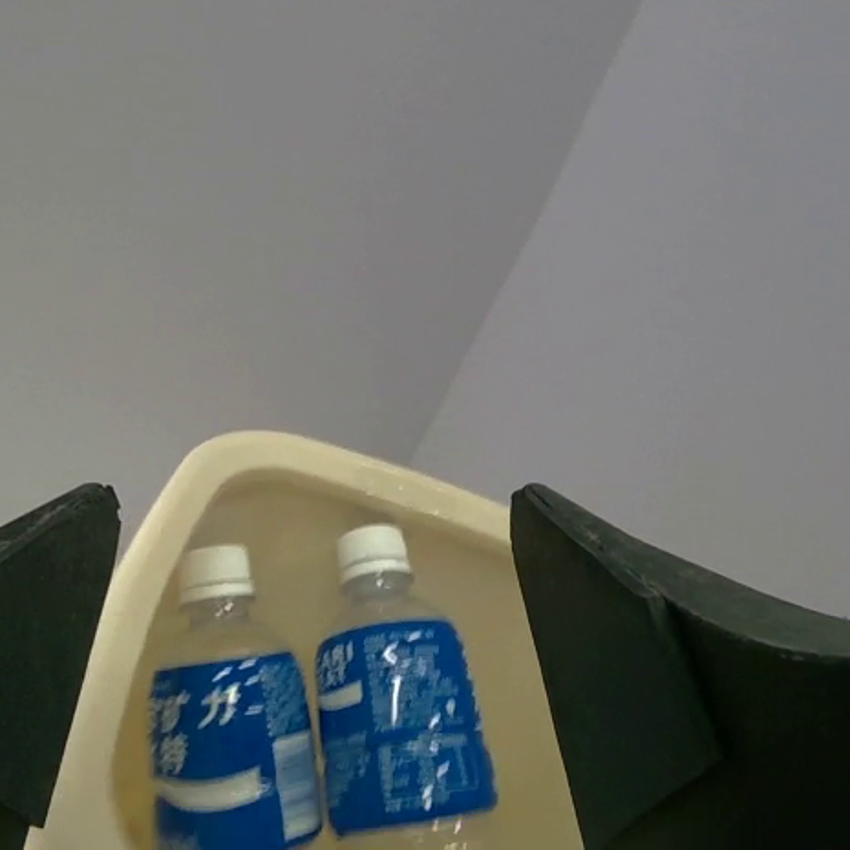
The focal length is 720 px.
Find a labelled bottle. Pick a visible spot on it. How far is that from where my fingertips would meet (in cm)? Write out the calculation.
Where the fingertips would meet: pixel (313, 499), depth ≈ 14.9 cm
Labelled bottle: pixel (229, 699), depth ≈ 23.8 cm
Forward = object depth − fingertip depth = 23.8 − 14.9 = 8.9 cm
Right of the fingertips ≈ -3.2 cm
Down from the fingertips ≈ 7.6 cm
Distance = √(forward² + right² + down²) = √(8.9² + (-3.2)² + 7.6²) = 12.1 cm
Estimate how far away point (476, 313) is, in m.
0.608
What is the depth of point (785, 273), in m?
0.429
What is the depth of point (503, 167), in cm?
52.5
